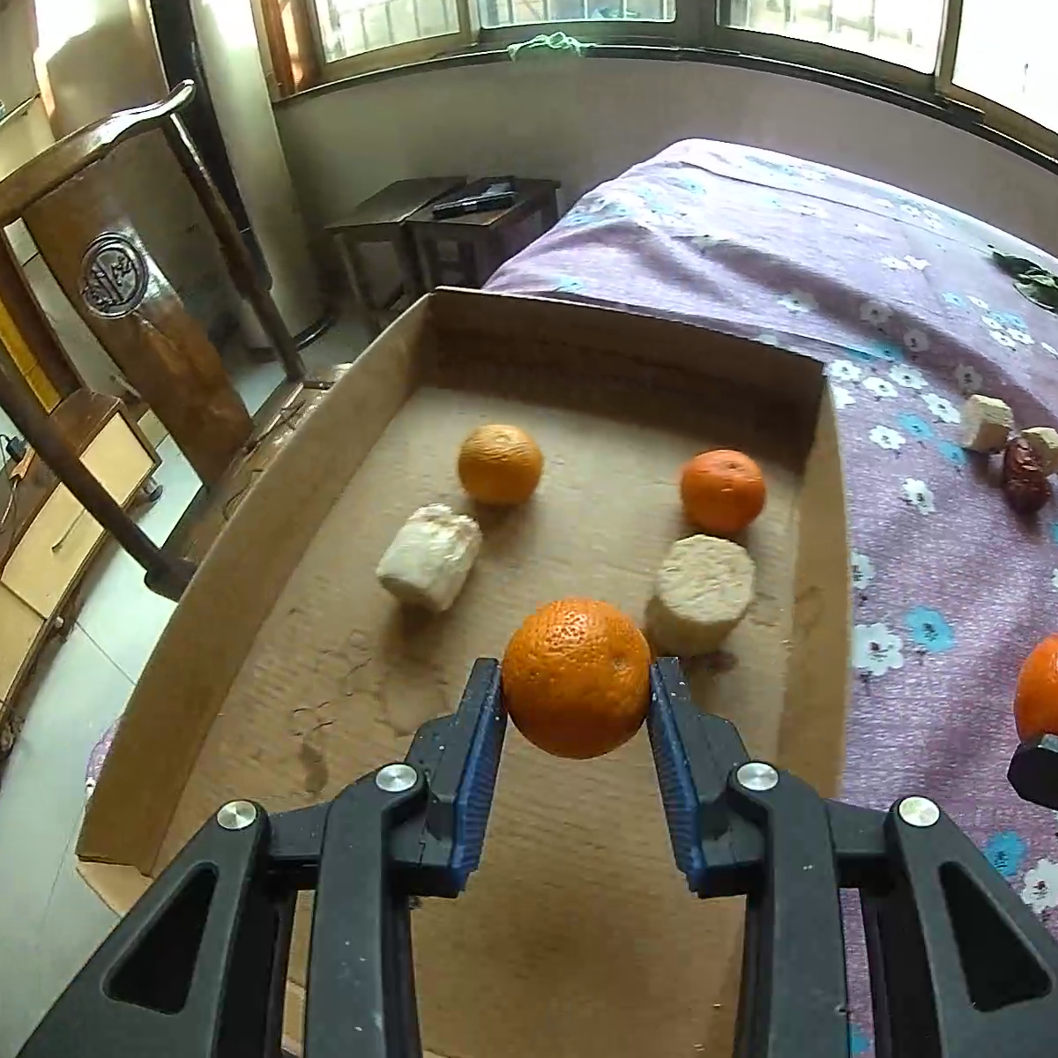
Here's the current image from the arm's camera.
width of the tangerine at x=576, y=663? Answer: 3.0 cm
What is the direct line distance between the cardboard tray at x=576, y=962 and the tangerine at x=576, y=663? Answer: 10.0 cm
